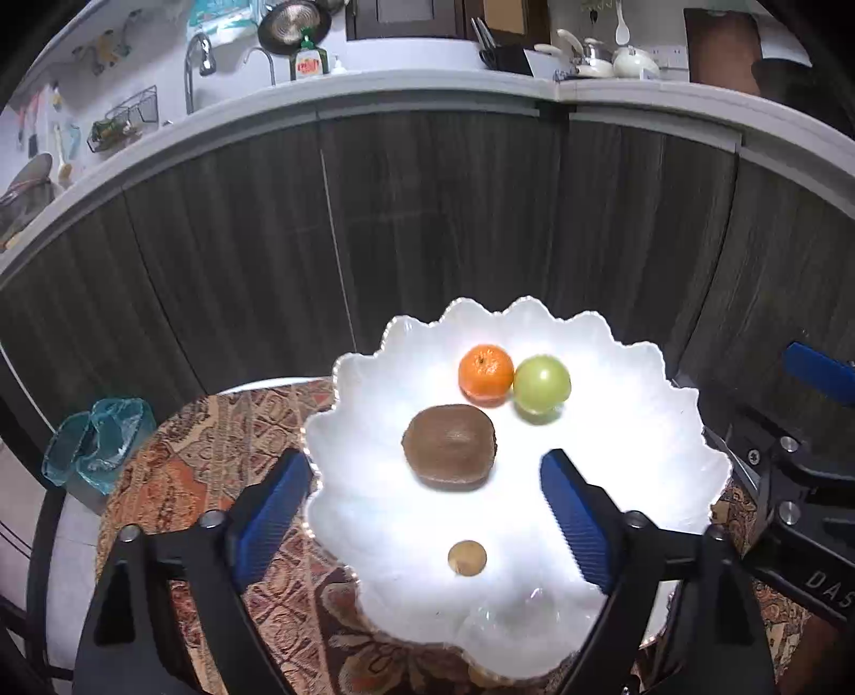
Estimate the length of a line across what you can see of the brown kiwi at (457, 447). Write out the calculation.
True size ≈ 6.0 cm
Edge pixels: (404, 452), (496, 444)
Size in pixels = sqrt((496 - 404)^2 + (452 - 444)^2) = 92 px
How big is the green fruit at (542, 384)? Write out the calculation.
True size ≈ 4.5 cm
Edge pixels: (542, 355), (542, 414)
Size in pixels = 414 - 355 = 59 px
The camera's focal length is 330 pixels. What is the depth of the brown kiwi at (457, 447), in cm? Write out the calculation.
Depth = focal length * true size / size in pixels = 330 * 6.0 / 92 = 21.5 cm
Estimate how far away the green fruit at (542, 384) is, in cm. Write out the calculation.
Depth = focal length * true size / size in pixels = 330 * 4.5 / 59 = 25.2 cm
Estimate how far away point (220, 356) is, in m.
0.630
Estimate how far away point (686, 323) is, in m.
0.337
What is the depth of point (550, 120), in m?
0.465
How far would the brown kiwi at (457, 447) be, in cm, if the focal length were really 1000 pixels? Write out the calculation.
Depth = focal length * true size / size in pixels = 1000 * 6.0 / 92 = 65.2 cm
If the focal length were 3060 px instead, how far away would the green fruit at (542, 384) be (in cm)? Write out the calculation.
Depth = focal length * true size / size in pixels = 3060 * 4.5 / 59 = 233.4 cm
